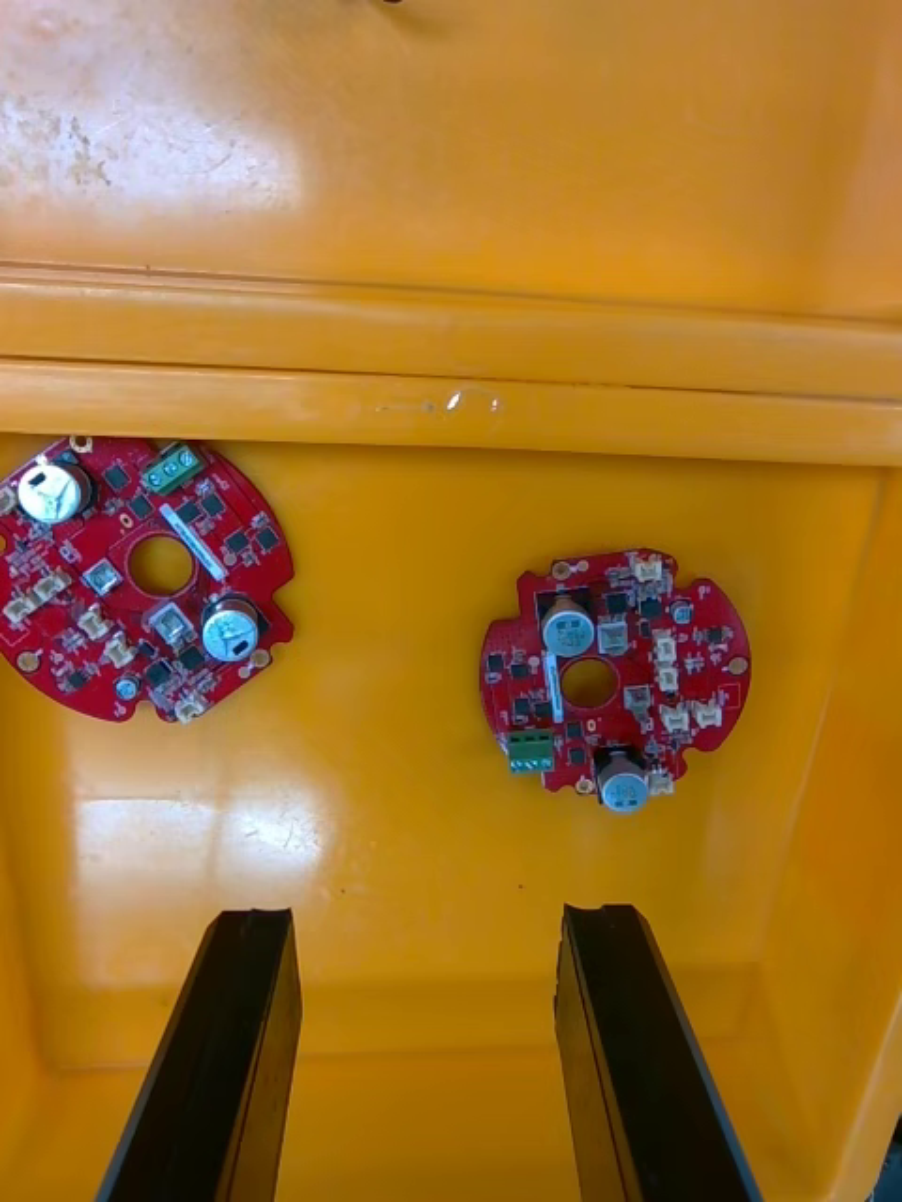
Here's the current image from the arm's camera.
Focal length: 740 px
Q1. gripper aperture needed for the round red circuit board at (671,669)?
Options: 0.314 metres | 0.090 metres | 0.048 metres | 0.168 metres
A1. 0.090 metres

Q2. Need the farther of the yellow bin at (442,307) and the round red circuit board at (671,669) from the camera.
Options: the yellow bin | the round red circuit board
A2. the round red circuit board

